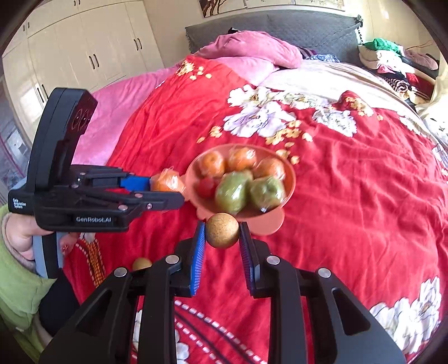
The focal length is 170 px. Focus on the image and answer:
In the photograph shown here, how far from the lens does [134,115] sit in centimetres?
36.5

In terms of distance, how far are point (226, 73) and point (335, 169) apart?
425mm

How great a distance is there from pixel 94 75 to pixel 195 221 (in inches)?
95.34

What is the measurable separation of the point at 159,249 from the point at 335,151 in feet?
0.983

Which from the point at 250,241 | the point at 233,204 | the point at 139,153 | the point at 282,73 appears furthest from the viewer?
the point at 282,73

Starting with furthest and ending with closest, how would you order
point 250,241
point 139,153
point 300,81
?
point 300,81 → point 139,153 → point 250,241

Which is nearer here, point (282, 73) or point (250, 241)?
point (250, 241)

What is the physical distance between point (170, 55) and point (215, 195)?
9.500 ft

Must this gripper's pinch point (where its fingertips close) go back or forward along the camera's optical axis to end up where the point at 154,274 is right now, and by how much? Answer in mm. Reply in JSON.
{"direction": "back", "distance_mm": 63}

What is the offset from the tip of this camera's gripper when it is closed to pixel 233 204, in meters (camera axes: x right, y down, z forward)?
(0.012, -0.013, 0.068)

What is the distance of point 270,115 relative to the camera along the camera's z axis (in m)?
0.348

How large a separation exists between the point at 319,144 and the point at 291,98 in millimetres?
254

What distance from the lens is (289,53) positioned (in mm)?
698

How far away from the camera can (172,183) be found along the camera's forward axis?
0.552ft

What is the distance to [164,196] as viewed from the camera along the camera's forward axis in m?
0.153

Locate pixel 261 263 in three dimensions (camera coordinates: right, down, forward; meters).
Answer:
(0.020, 0.040, 0.081)

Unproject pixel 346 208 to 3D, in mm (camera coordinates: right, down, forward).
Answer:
(153, 29, 168)

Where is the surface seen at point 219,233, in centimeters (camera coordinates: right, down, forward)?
(-0.1, 3.2, 11.1)

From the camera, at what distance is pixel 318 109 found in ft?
1.046

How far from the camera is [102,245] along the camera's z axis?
207mm

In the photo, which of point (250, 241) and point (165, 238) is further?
point (165, 238)

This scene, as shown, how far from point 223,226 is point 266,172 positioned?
0.124m

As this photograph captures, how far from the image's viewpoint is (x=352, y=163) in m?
0.205

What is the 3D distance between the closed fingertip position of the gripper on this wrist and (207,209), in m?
0.086

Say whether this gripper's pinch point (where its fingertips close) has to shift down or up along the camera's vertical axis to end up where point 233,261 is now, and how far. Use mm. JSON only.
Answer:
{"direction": "down", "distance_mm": 45}

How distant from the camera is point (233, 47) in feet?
2.113

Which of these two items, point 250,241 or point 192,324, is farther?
point 192,324
